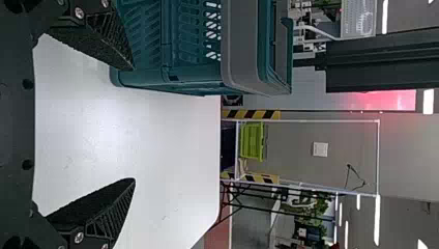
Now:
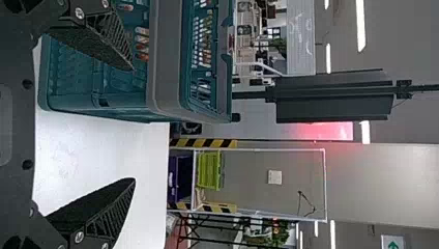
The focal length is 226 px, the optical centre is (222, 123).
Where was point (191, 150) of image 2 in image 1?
[233, 122]
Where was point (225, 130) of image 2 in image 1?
[267, 101]
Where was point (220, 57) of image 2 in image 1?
[279, 21]
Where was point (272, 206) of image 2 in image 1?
[317, 179]
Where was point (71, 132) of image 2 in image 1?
[139, 107]
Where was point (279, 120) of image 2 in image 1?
[329, 90]
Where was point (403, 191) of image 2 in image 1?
out of view
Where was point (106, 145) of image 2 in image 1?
[167, 119]
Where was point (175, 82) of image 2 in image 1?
[253, 51]
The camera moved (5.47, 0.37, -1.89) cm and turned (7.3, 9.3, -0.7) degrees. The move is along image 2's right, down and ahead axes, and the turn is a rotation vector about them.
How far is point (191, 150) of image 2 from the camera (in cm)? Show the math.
Same point in image 1: (233, 122)
Lens distortion: small
With the camera's turn undone = (233, 122) rotated by (-7.3, -9.3, 0.7) degrees = (196, 151)
Shift in x = 196 - 191 = 5 px, too small to triangulate
Depth ≈ 227.3 cm
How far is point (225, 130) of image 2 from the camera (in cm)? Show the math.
Same point in image 1: (267, 101)
Lens distortion: small
With the camera's turn undone = (267, 101) rotated by (-7.3, -9.3, 0.7) degrees = (230, 130)
Shift in x = 230 - 225 = 5 px, too small to triangulate
Depth ≈ 235.9 cm
